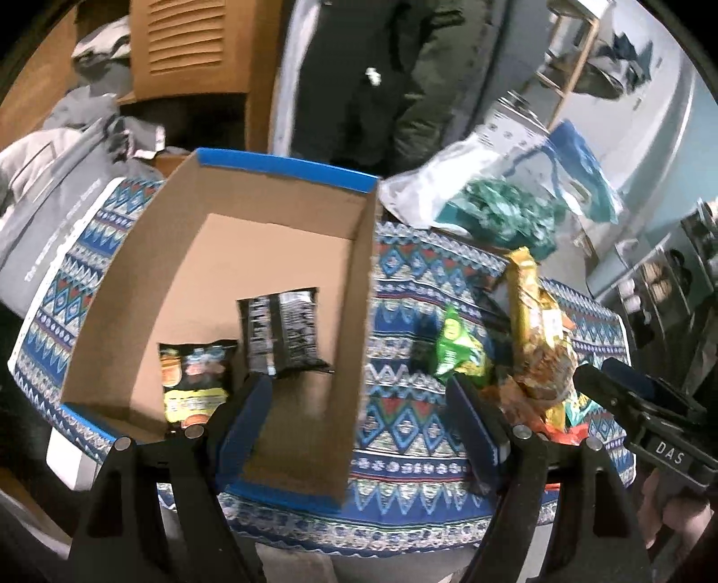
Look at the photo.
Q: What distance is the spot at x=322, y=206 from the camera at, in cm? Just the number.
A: 31.9
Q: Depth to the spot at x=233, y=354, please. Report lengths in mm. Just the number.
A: 249
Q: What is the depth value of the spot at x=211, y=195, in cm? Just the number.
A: 31.3
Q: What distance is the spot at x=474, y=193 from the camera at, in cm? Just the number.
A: 47.0
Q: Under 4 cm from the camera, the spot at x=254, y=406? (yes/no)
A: no
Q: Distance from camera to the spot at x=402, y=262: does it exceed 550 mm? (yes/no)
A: no
